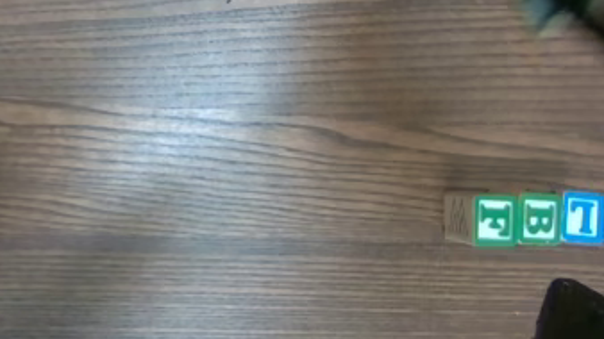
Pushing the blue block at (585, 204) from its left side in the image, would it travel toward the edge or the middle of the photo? the edge
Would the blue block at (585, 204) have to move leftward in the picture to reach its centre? yes
